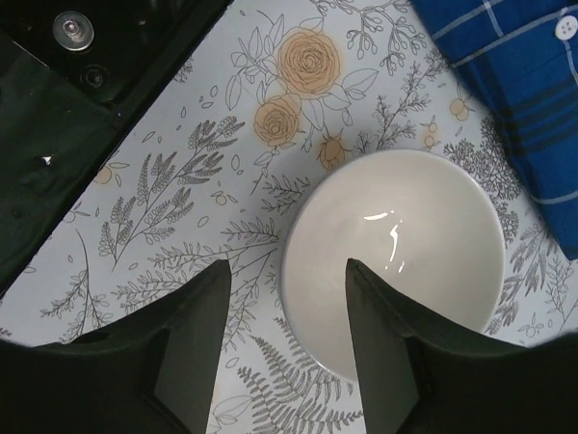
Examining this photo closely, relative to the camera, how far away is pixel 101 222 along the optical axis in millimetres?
212

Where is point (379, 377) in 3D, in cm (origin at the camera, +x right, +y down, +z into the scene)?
(2.1, 3.8, 9.0)

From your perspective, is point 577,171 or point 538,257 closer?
point 577,171

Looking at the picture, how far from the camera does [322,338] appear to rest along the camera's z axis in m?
0.190

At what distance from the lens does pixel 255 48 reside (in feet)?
0.724

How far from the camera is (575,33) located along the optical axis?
21.8 centimetres

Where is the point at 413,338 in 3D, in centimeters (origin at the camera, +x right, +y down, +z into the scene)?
(2.4, 2.3, 7.3)

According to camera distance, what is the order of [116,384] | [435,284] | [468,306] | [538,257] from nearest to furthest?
[116,384], [468,306], [435,284], [538,257]

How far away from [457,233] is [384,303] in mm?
132

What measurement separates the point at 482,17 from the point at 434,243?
13.5 centimetres

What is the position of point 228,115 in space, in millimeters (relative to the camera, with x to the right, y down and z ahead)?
(-35, -59, 221)

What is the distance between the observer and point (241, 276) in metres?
0.231

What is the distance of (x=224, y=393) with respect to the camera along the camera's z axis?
0.236 metres

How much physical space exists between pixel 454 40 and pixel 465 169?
0.268 ft

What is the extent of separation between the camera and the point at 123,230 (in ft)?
0.706

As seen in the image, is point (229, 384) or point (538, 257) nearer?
point (229, 384)

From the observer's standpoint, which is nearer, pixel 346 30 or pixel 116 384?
pixel 116 384

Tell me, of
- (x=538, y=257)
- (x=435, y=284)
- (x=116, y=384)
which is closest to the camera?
(x=116, y=384)

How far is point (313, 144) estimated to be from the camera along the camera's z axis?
23.3cm

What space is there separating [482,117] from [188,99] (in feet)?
0.631

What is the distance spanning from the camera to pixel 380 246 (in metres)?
0.237

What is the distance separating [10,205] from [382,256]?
0.704ft

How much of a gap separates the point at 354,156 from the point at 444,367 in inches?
7.76
